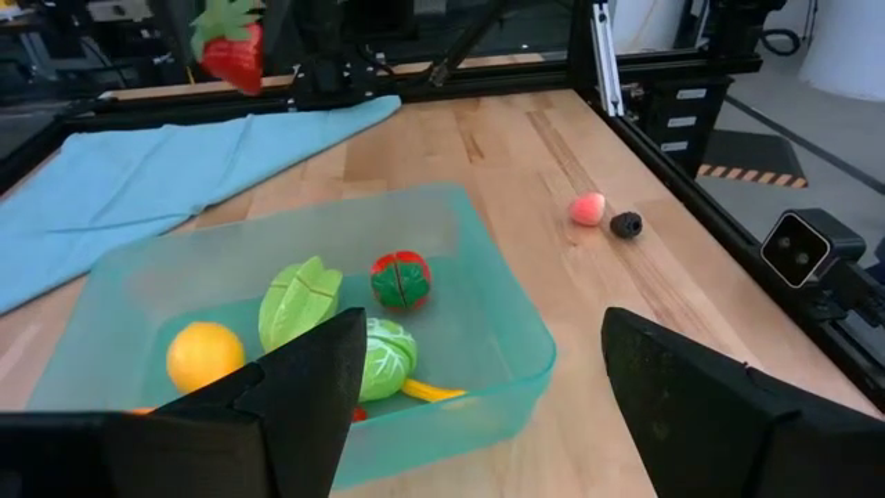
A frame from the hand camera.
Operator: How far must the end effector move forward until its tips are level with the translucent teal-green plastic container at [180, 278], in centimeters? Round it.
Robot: 20
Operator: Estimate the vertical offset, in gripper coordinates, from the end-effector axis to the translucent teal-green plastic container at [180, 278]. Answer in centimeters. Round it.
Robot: 7 down
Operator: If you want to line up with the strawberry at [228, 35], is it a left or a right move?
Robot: left
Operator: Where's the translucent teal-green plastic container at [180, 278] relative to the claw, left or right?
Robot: left
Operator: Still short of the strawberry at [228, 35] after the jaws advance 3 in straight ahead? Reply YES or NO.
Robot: YES.
